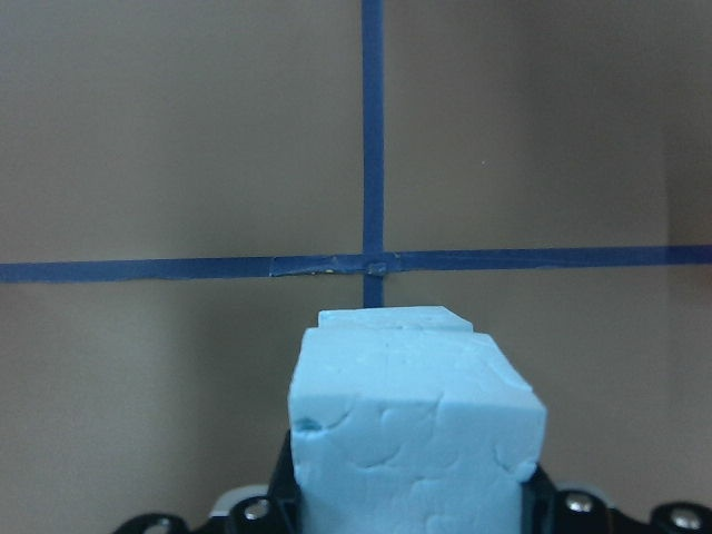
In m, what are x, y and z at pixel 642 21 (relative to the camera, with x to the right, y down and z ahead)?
(0.140, -0.122, 0.254)

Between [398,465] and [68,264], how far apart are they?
19.9 cm

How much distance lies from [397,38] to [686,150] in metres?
0.154

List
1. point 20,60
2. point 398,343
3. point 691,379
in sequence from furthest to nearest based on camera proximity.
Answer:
point 691,379 > point 20,60 > point 398,343

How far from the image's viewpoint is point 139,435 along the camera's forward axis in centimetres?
24.8

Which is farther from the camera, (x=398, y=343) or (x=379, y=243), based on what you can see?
(x=379, y=243)

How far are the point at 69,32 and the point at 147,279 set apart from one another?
0.395 ft

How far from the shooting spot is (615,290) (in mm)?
258

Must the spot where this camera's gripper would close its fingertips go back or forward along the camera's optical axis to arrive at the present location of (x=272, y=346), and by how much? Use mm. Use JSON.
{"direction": "forward", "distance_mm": 90}

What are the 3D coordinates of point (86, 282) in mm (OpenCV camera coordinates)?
(-129, 6, 244)

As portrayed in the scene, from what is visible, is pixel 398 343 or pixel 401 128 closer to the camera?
pixel 398 343

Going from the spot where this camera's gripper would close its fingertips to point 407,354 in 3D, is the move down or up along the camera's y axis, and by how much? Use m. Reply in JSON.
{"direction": "up", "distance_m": 0.034}

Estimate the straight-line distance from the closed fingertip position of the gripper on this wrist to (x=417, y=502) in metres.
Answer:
0.045

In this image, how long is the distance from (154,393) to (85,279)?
63mm

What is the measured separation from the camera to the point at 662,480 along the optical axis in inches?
10.35

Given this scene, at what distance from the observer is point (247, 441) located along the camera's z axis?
251 millimetres

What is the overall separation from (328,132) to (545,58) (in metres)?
0.112

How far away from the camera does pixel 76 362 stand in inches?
9.64

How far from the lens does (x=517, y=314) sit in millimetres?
256

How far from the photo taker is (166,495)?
25.0 cm

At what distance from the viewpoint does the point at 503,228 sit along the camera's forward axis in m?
0.253

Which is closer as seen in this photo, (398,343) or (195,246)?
(398,343)

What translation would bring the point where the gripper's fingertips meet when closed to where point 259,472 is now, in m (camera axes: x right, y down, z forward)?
(-0.061, 0.042, 0.092)

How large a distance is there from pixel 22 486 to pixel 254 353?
128 millimetres

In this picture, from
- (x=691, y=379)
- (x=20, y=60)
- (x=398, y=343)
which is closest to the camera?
(x=398, y=343)

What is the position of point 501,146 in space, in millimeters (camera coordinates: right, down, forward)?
(69, -60, 252)

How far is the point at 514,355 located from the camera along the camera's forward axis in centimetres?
25.6
